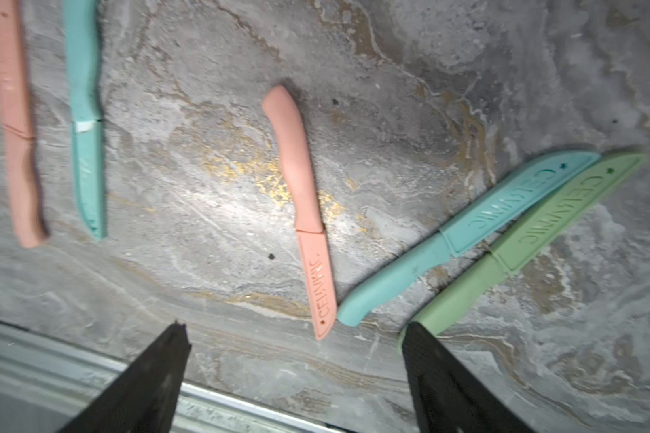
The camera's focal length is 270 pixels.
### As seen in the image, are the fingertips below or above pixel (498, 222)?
below

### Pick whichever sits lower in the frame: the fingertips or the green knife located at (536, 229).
the fingertips

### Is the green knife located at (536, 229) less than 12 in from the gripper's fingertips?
yes

